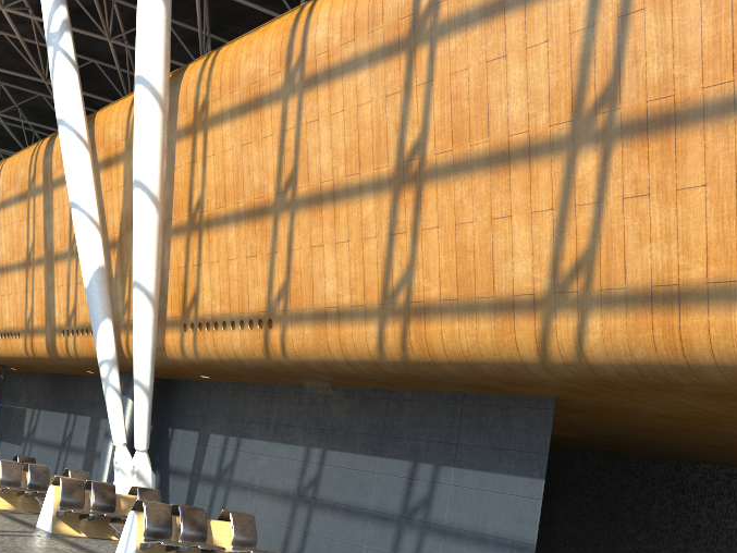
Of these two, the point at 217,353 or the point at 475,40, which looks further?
the point at 217,353

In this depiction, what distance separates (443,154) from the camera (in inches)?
450

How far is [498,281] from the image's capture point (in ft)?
35.3

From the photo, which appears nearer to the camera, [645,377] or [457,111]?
[645,377]

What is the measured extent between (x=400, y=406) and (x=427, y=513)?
176 cm

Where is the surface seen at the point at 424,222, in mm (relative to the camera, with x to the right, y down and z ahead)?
(657, -635, 11691)

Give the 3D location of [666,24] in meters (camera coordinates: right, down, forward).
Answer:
(2.69, -2.27, 9.19)

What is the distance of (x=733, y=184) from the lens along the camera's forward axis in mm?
8644

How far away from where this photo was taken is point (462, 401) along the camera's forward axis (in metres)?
13.5

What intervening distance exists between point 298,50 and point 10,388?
18.9m

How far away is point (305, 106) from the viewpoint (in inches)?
535

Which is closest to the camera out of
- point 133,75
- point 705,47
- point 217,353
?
point 705,47

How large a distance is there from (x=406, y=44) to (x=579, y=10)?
8.46 ft

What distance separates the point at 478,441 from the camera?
42.9 ft

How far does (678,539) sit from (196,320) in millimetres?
12785

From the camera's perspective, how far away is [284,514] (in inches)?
632

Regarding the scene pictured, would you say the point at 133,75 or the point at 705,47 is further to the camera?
the point at 133,75

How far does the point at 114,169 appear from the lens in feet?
60.8

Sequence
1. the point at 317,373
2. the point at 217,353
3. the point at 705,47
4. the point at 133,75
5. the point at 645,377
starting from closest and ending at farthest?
the point at 705,47, the point at 645,377, the point at 317,373, the point at 217,353, the point at 133,75

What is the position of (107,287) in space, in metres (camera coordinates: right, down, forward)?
(-5.05, 0.21, 18.30)

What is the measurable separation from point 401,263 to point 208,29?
28067mm

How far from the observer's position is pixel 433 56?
456 inches

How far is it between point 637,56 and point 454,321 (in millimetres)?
3512
